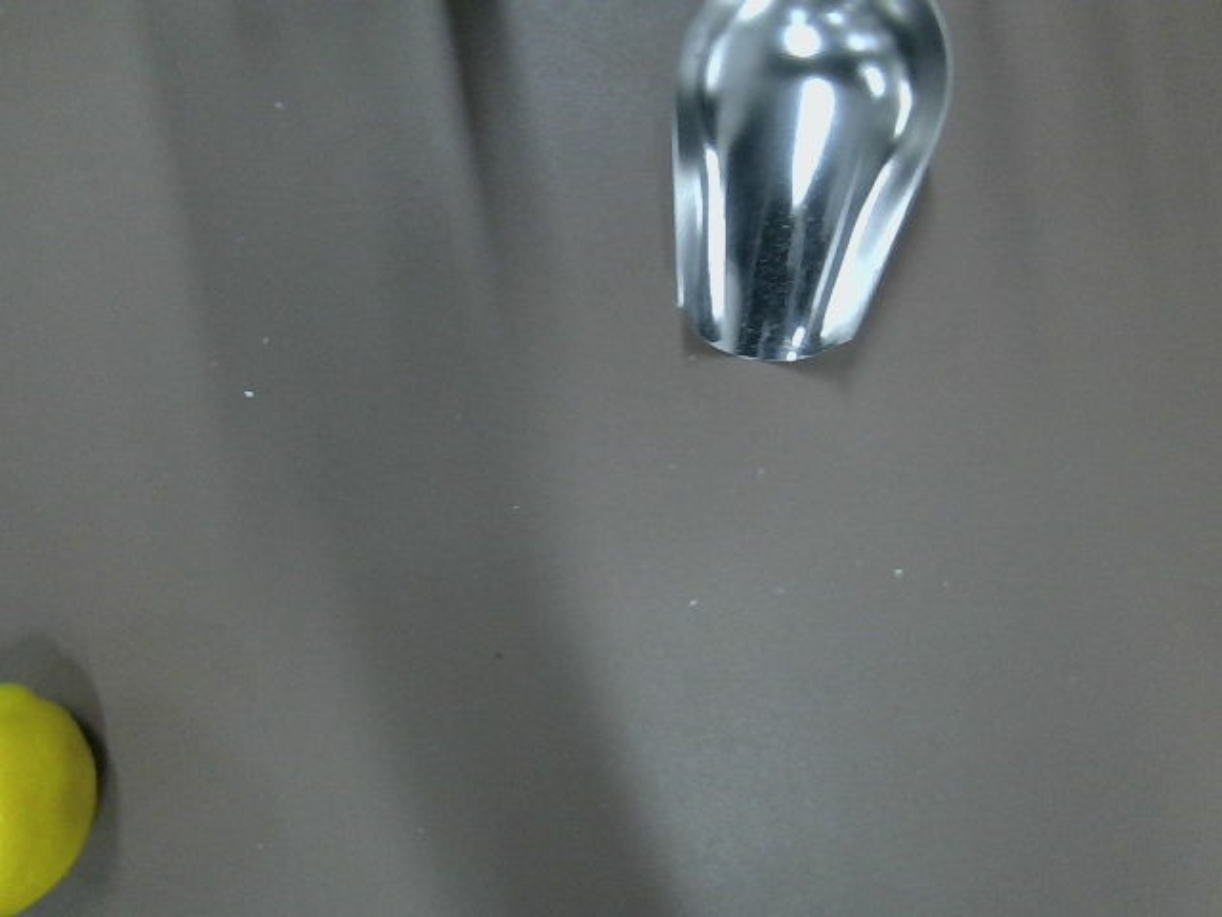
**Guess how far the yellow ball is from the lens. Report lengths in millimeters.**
336 mm.

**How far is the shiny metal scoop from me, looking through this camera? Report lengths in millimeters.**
323 mm.

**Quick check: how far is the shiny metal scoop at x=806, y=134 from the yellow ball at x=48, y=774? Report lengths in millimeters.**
374 mm.

